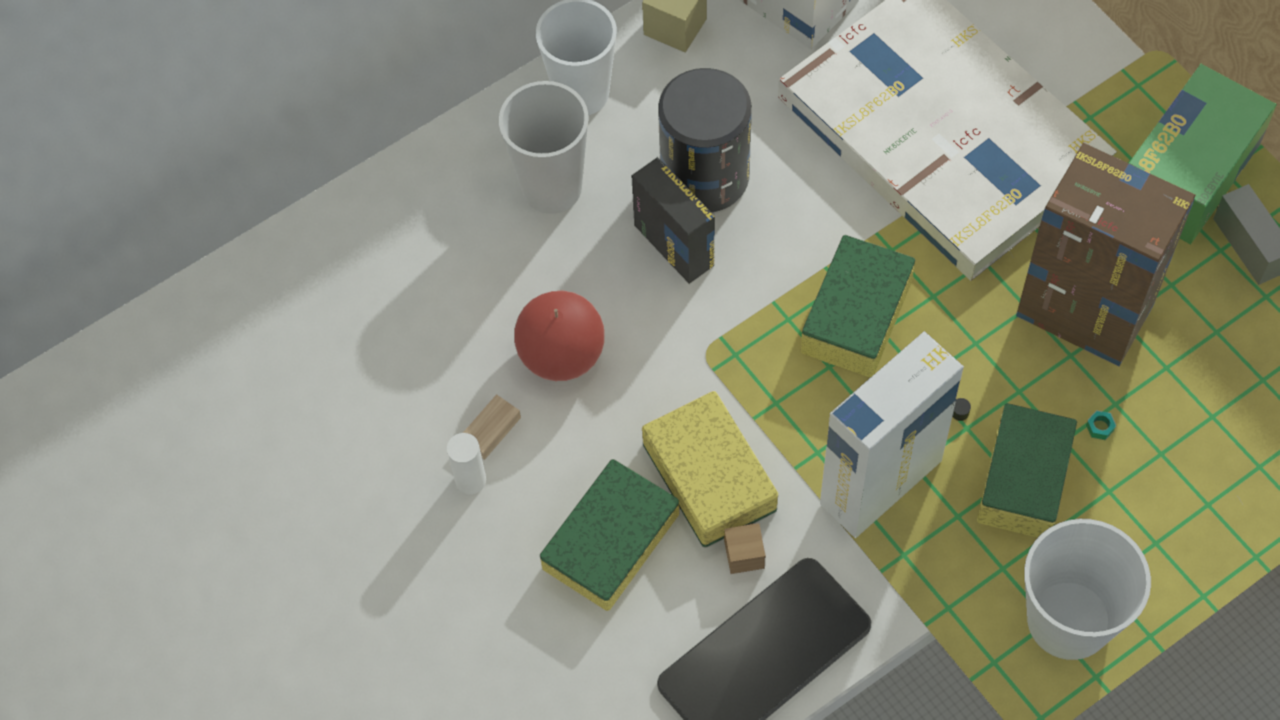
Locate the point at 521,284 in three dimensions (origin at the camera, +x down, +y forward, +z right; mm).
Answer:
(-61, 1791, -96)

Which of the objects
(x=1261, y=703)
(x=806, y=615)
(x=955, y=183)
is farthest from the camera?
(x=1261, y=703)

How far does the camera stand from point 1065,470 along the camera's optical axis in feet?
5.44

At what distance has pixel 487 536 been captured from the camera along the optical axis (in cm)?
169.4

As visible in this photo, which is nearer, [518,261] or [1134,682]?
[518,261]

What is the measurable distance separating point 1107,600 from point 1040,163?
1.224ft

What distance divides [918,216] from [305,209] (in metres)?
0.51

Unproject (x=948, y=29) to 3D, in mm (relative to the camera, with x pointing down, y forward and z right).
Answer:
(-279, 1856, 260)

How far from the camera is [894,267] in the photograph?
1.74 metres

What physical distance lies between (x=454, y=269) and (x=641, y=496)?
26.5 centimetres

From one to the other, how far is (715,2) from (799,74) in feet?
0.40

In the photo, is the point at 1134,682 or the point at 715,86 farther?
the point at 1134,682

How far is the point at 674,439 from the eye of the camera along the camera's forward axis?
1.69m

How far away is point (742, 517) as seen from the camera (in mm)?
1667

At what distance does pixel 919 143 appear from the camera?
1.81m

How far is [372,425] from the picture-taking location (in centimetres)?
173.9

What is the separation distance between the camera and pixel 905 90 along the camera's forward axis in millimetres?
1830
